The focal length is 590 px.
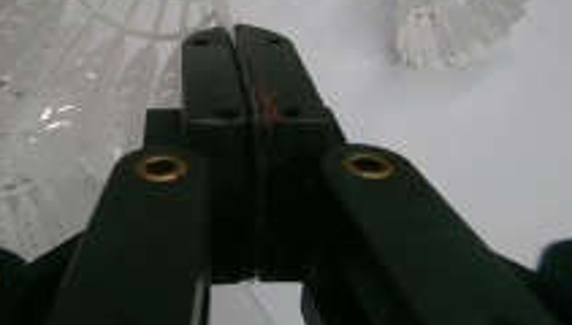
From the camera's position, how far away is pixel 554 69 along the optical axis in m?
0.335

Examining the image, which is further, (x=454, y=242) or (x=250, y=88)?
(x=250, y=88)

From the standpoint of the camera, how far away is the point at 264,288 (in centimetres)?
24.4

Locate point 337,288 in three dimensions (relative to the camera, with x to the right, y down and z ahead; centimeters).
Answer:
(0.6, 1.7, 8.2)

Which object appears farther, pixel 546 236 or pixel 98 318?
pixel 546 236

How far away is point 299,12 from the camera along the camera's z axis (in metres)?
0.296

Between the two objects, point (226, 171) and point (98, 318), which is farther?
point (226, 171)

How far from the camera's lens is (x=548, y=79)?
33.1 cm

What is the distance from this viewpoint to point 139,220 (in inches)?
2.70

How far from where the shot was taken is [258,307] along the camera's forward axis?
9.46 inches

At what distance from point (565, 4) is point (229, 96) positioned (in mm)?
318

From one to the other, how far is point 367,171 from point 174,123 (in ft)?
0.111

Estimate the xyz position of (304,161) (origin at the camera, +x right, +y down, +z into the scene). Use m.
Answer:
(0.003, 0.000, 0.091)

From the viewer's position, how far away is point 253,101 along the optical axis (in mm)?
97

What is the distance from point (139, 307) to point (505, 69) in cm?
30.3

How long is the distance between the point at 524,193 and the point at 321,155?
0.234m

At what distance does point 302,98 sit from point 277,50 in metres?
0.026

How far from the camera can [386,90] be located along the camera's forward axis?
29.6cm

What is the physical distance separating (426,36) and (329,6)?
53 millimetres

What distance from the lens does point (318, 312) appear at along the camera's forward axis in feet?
0.285

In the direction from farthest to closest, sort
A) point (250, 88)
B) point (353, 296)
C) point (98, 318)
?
1. point (250, 88)
2. point (353, 296)
3. point (98, 318)

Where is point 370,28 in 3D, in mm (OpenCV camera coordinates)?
(42, -69, 306)

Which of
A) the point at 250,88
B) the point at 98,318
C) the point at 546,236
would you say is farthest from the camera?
the point at 546,236
